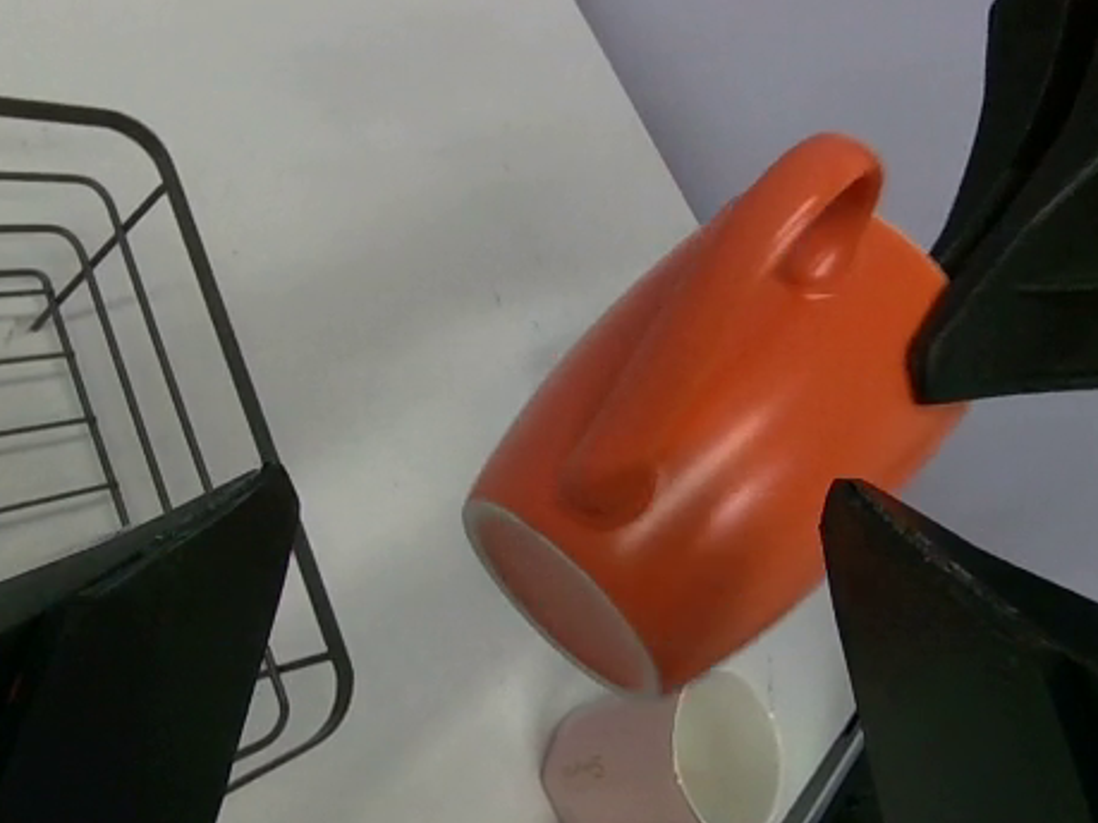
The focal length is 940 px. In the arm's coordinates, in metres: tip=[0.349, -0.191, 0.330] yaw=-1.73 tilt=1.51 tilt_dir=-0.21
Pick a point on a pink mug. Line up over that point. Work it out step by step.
Pink mug: at (668, 785)
Going straight down, the gripper lands at: (19, 792)
Gap right in the image ≈ 0.244 m
Gap up in the image ≈ 0.024 m
Image right, in the arm's axes = (cos(yaw), sin(yaw)) = (cos(-1.73), sin(-1.73)) = (-0.159, -0.987)
Image up, in the arm's axes = (-sin(yaw), cos(yaw)) = (0.987, -0.159)
Move = gap right * image right + gap up * image up = 0.244 * (-0.159, -0.987) + 0.024 * (0.987, -0.159) = (-0.015, -0.245) m
Goal = tip + move = (0.349, -0.191) + (-0.015, -0.245) = (0.334, -0.436) m
Distance to move = sqrt((-0.015)^2 + (-0.245)^2) = 0.245 m
Lined up before the move (within 0.02 m)? 0.245 >= 0.02, so no
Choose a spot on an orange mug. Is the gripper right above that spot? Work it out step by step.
Orange mug: at (752, 403)
Going straight down, the gripper lands at: (19, 792)
Gap right in the image ≈ 0.040 m
Gap up in the image ≈ 0.031 m
Image right, in the arm's axes = (cos(yaw), sin(yaw)) = (cos(-1.73), sin(-1.73)) = (-0.159, -0.987)
Image up, in the arm's axes = (-sin(yaw), cos(yaw)) = (0.987, -0.159)
Move = gap right * image right + gap up * image up = 0.040 * (-0.159, -0.987) + 0.031 * (0.987, -0.159) = (0.024, -0.044) m
Goal = tip + move = (0.349, -0.191) + (0.024, -0.044) = (0.373, -0.235) m
Distance to move = sqrt(0.024^2 + (-0.044)^2) = 0.050 m
Lined up (within 0.02 m)? 0.050 >= 0.02, so no
